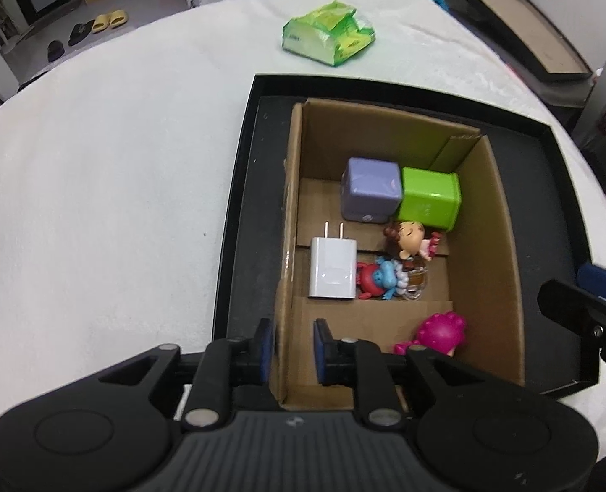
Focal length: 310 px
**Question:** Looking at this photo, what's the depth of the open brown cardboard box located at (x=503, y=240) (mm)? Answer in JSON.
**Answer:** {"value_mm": 175}

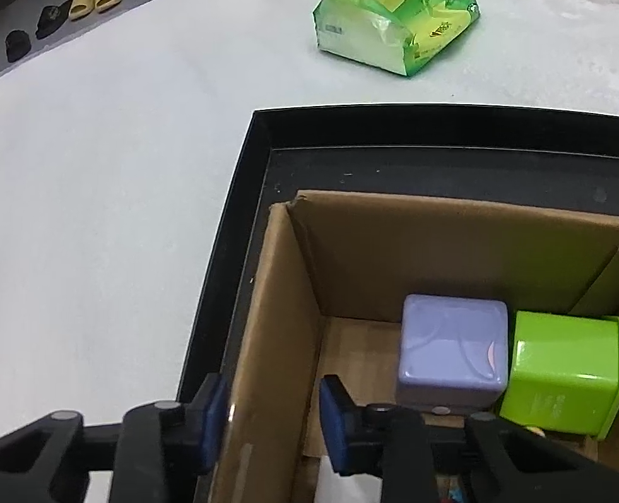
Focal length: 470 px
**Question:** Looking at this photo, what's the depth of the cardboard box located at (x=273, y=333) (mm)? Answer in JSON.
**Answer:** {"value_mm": 141}

